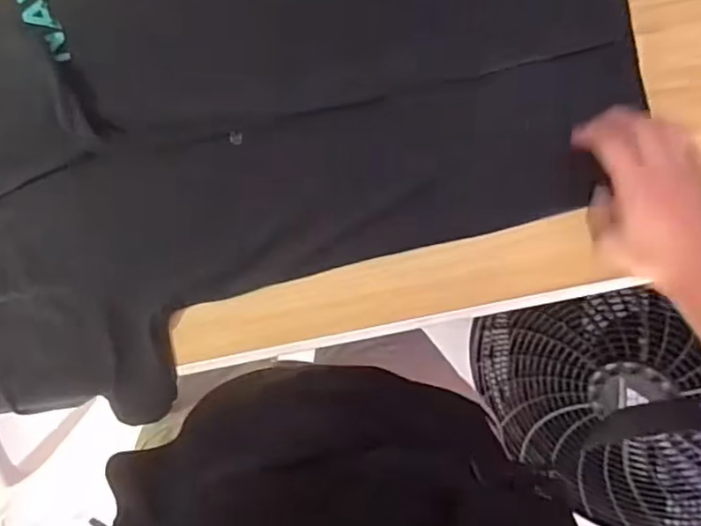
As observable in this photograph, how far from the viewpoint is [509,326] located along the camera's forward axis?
106.9 centimetres

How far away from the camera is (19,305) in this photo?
425 mm

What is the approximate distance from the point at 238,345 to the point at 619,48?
14.51 inches

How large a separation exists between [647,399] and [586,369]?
0.083 metres

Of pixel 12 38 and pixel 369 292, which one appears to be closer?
pixel 12 38

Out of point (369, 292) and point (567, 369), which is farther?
point (567, 369)

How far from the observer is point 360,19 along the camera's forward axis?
44.6 centimetres

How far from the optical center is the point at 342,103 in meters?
0.458

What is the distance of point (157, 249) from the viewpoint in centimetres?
43.7

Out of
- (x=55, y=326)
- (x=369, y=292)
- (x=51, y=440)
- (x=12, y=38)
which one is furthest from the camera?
(x=51, y=440)

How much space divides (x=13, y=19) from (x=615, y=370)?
0.901 metres

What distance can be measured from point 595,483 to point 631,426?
11.3 centimetres

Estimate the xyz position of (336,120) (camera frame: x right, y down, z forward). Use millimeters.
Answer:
(-14, -107, 460)

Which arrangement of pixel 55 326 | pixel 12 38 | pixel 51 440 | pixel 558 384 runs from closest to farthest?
1. pixel 12 38
2. pixel 55 326
3. pixel 51 440
4. pixel 558 384

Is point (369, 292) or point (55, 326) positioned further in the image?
point (369, 292)

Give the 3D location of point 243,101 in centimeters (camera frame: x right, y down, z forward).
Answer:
(-8.1, -12.0, 44.6)

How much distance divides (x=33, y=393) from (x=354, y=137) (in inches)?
12.43

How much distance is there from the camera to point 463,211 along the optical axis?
476 millimetres

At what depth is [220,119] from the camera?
443 millimetres

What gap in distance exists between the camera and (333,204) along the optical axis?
468mm

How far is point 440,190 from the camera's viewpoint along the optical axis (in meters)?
0.467

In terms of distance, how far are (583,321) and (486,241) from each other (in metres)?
0.562

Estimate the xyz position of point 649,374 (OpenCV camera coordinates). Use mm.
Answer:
(401, 153, 954)
